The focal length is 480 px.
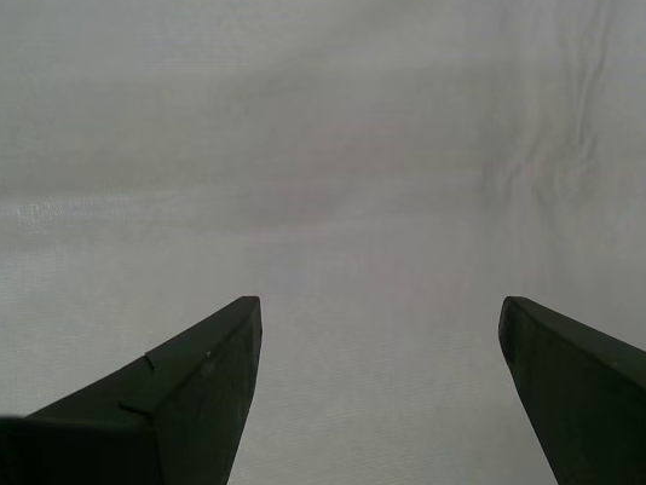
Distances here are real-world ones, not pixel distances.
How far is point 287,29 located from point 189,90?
6.0 centimetres

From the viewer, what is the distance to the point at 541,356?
0.087 meters

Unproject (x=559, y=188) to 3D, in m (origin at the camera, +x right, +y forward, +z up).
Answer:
(0.127, 0.250, 0.029)

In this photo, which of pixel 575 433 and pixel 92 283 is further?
pixel 92 283

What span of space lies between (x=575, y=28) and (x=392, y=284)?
7.50 inches

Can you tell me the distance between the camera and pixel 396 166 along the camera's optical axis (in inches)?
9.39

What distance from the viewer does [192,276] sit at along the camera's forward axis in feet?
0.707

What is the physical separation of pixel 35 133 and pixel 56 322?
8.6 centimetres

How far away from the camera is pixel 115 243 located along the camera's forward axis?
0.701 feet

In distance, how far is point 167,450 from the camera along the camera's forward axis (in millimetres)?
62

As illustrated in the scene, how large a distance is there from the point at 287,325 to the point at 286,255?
0.106 feet

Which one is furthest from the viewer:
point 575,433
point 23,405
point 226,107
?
point 226,107

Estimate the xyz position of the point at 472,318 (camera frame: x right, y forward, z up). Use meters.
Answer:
(0.073, 0.230, -0.037)

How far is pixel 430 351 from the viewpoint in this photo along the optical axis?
224 mm

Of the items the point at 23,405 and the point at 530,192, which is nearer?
the point at 23,405

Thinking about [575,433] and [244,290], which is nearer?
[575,433]

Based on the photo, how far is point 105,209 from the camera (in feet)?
0.708

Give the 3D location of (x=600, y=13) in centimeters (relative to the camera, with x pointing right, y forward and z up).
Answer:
(16.6, 27.6, 13.7)

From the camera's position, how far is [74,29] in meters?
0.228

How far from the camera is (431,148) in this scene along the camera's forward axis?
0.243m

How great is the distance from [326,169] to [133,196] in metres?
0.090

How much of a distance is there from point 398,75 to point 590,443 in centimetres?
21.2

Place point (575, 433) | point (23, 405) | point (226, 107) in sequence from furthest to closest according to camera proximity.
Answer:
point (226, 107)
point (23, 405)
point (575, 433)
